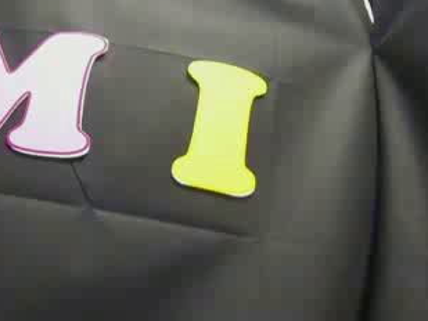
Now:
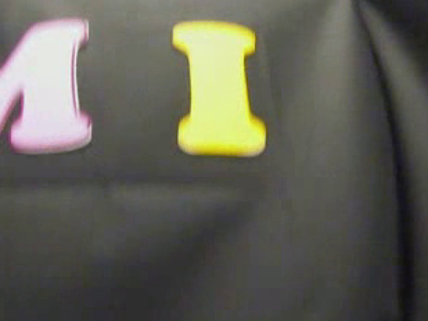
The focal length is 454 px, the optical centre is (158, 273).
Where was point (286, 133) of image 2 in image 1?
[275, 184]
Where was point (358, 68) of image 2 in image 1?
[359, 132]
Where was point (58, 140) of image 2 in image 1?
[55, 149]
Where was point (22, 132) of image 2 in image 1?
[21, 134]
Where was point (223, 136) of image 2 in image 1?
[215, 175]
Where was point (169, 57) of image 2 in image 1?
[180, 85]
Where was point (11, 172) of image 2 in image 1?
[2, 174]
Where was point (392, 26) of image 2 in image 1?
[403, 96]
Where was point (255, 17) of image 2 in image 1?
[272, 61]
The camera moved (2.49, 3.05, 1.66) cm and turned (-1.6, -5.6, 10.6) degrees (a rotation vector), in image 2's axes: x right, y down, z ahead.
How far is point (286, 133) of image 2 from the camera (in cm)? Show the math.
Same point in image 1: (275, 184)
Lens distortion: too large to triangulate
Estimated depth ≈ 77.5 cm
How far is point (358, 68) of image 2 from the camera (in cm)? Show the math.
Same point in image 1: (359, 132)
Lens distortion: too large to triangulate
Estimated depth ≈ 80.2 cm
